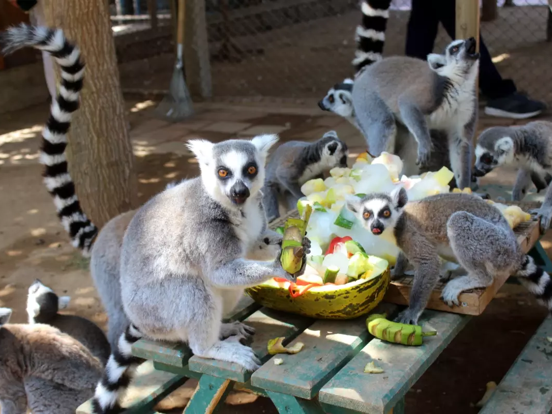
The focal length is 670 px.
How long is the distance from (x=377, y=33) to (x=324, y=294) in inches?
115

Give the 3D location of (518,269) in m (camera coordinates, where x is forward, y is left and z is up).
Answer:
(2.89, -1.05, -0.27)

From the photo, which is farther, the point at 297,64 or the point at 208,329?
the point at 297,64

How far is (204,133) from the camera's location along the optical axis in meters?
8.22

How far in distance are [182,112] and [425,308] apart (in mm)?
6788

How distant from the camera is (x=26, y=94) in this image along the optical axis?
1043 cm

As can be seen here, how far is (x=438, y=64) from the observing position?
176 inches

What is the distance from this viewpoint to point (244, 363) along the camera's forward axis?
8.19ft

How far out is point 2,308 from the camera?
3.28 meters

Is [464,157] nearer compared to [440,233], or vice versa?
[440,233]

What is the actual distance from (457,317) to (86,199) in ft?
9.95

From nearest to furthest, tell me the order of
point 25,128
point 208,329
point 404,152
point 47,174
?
point 208,329, point 47,174, point 404,152, point 25,128

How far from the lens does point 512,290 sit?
175 inches

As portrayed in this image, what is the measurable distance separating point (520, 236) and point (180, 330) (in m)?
1.70

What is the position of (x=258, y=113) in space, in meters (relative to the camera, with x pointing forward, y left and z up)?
(9.02, 0.23, 1.26)

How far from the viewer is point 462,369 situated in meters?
3.62

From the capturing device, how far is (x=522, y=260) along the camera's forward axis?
2872mm

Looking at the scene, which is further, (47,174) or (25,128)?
(25,128)

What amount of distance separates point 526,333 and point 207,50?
7231 millimetres

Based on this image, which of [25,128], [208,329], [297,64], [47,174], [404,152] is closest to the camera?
[208,329]

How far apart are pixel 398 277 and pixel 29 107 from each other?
8.70 meters

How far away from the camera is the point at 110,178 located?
4915 mm

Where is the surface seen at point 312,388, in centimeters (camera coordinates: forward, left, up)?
(232, -13, -63)
